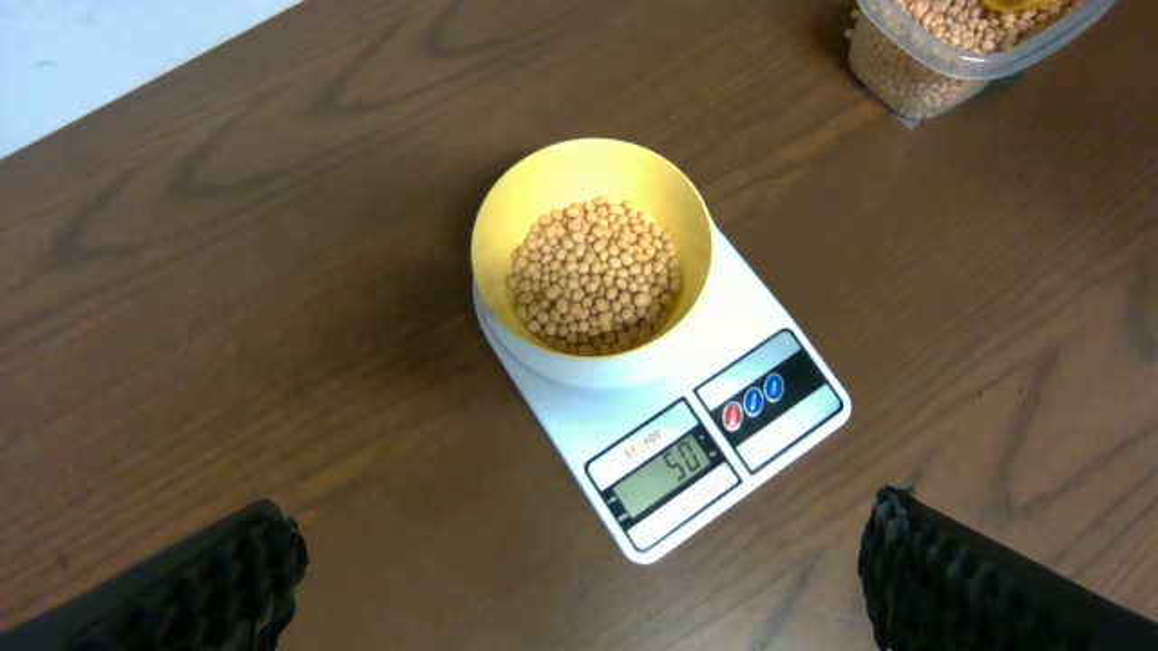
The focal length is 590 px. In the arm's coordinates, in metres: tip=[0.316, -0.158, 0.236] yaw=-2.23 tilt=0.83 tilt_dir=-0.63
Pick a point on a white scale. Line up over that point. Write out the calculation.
White scale: pixel (673, 443)
Where the gripper would land: (591, 547)
Gap right in the image ≈ 0.045 m
Gap up in the image ≈ 0.054 m
Image right, in the arm's axes = (cos(yaw), sin(yaw)) = (cos(-2.23), sin(-2.23)) = (-0.612, -0.790)
Image up, in the arm's axes = (-sin(yaw), cos(yaw)) = (0.790, -0.612)
Move = gap right × image right + gap up × image up = 0.045 × (-0.612, -0.790) + 0.054 × (0.790, -0.612) = (0.015, -0.069) m
Goal = tip + move = (0.316, -0.158) + (0.015, -0.069) = (0.331, -0.227) m
Length of the move = √(0.015² + (-0.069)²) = 0.071 m
Lined up already (within 0.02 m)? 0.071 ≥ 0.02, so no
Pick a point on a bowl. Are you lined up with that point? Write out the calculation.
Bowl: pixel (576, 170)
Where the gripper would land: (591, 547)
Gap right in the image ≈ -0.009 m
Gap up in the image ≈ 0.193 m
Image right, in the arm's axes = (cos(yaw), sin(yaw)) = (cos(-2.23), sin(-2.23)) = (-0.612, -0.790)
Image up, in the arm's axes = (-sin(yaw), cos(yaw)) = (0.790, -0.612)
Move = gap right × image right + gap up × image up = -0.009 × (-0.612, -0.790) + 0.193 × (0.790, -0.612) = (0.158, -0.111) m
Goal = tip + move = (0.316, -0.158) + (0.158, -0.111) = (0.474, -0.269) m
Length of the move = √(0.158² + (-0.111)²) = 0.193 m
Lined up (within 0.02 m)? 0.193 ≥ 0.02, so no
